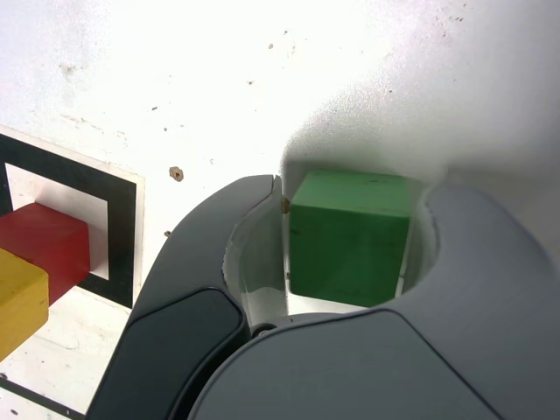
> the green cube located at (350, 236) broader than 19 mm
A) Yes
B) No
A)
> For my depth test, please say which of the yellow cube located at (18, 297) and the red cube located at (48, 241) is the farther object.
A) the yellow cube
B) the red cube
B)
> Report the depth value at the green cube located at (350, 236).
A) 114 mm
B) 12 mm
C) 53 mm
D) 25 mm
A)
